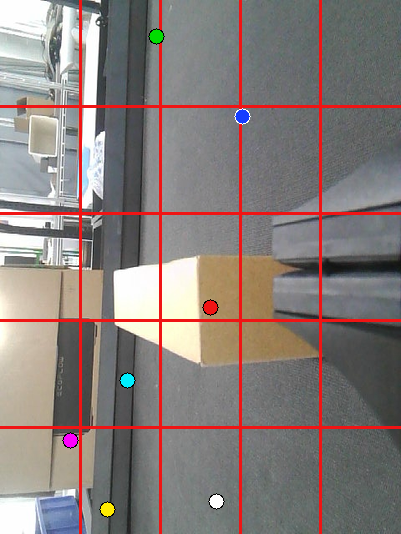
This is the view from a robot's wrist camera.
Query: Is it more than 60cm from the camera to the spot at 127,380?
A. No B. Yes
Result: B
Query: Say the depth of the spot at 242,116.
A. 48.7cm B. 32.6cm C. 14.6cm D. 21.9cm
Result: A
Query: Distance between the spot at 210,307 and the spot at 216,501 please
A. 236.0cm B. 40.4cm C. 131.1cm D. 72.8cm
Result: B
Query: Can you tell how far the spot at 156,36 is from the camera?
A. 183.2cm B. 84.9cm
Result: B
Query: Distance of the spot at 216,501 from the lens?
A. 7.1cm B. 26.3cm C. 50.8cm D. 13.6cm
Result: C
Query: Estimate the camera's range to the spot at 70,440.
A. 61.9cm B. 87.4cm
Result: B
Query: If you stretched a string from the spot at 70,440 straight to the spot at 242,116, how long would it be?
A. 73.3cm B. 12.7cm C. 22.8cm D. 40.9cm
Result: A
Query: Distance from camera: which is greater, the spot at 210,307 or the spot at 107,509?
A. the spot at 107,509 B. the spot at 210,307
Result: A
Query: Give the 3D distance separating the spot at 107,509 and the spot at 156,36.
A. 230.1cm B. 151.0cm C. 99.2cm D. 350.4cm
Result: C
